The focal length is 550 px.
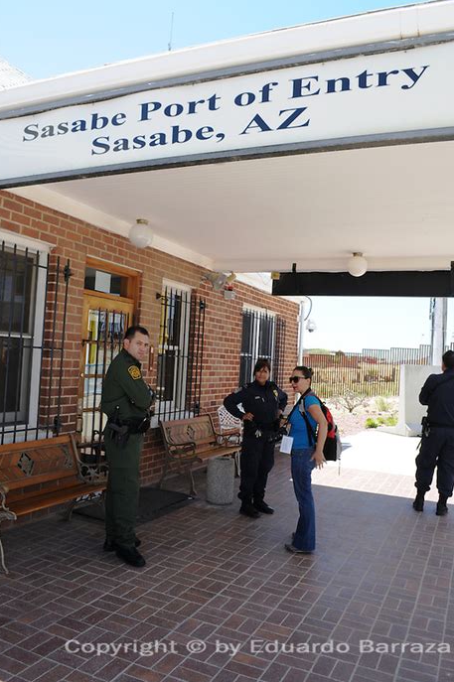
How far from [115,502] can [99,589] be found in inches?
25.1

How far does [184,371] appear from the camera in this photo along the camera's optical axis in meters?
8.03

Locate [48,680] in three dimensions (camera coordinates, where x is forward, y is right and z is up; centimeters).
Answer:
(278, -90, -171)

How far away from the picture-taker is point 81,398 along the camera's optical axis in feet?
19.4

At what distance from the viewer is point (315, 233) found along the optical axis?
20.5 ft

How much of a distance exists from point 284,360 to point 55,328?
754cm

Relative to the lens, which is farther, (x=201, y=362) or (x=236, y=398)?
(x=201, y=362)

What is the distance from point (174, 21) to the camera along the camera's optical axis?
418 centimetres

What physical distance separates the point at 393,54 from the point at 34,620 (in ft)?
12.2

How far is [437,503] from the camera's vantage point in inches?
250

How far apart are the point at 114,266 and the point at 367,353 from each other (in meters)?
22.0

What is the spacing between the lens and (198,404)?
8.18 meters

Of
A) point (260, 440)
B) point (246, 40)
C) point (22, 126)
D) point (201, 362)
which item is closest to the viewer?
point (246, 40)

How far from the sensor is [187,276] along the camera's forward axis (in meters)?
7.73

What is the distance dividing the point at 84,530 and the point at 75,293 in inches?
90.3

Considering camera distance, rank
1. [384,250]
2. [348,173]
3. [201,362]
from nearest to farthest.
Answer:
1. [348,173]
2. [384,250]
3. [201,362]

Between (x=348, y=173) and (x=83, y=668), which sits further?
(x=348, y=173)

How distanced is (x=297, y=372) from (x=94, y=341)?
248cm

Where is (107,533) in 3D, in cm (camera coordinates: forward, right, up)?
(449, -97, -157)

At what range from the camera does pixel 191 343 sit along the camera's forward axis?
8.10 m

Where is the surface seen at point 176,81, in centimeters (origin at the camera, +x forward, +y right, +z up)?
(303, -28, 144)

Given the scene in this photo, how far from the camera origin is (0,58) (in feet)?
18.9

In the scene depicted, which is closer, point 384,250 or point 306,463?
point 306,463
